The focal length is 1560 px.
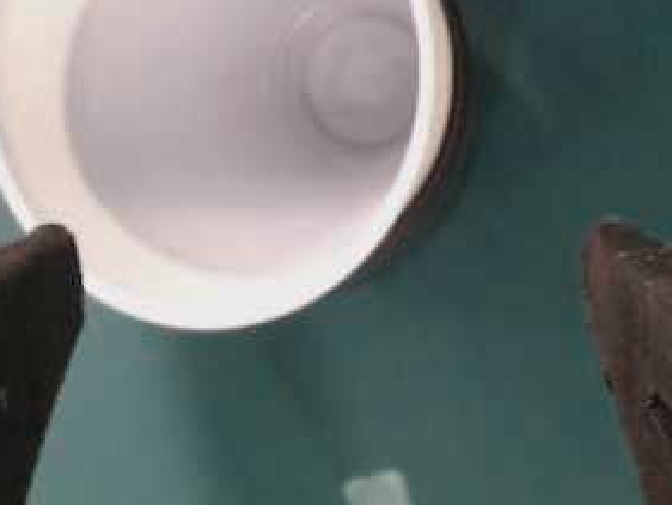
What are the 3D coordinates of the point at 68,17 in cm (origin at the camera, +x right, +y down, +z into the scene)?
(-4.5, -4.0, 26.4)

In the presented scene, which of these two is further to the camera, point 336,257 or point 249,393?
point 249,393

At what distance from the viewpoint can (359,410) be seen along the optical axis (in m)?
0.33

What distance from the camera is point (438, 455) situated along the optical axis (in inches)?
12.75

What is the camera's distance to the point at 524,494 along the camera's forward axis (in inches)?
12.65

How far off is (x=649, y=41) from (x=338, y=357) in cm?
9.3

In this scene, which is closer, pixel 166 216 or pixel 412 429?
pixel 166 216

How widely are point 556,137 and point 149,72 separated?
9.0 centimetres

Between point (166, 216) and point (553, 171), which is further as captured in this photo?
point (553, 171)

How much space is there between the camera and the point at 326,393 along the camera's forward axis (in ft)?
1.07

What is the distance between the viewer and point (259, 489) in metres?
0.33

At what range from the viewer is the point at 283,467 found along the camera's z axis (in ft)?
1.07

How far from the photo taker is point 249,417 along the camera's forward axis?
0.33 meters

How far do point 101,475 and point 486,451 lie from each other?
0.08 metres

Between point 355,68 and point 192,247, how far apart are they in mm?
66

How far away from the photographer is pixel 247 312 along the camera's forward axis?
0.24m

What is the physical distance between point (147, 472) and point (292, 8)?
4.06 inches

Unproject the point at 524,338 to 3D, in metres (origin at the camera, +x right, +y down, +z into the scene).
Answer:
(0.039, 0.018, 0.323)

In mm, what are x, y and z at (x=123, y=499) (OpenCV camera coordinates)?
(-45, 52, 332)

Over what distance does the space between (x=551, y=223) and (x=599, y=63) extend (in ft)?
0.12

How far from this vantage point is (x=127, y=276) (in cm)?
25.4
